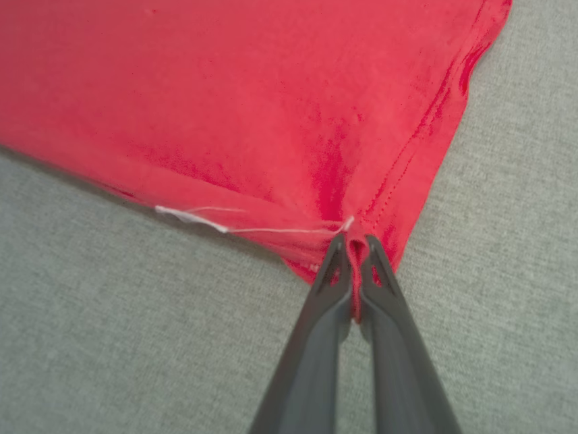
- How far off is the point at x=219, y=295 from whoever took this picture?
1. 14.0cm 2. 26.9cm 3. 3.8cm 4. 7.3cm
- 1
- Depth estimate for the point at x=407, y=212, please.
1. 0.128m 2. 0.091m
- 1
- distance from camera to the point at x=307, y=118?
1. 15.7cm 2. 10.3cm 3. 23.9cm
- 1
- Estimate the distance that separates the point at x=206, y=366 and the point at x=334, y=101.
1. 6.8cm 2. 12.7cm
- 2
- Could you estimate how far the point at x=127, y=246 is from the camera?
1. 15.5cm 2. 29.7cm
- 1
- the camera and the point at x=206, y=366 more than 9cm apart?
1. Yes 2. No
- 1
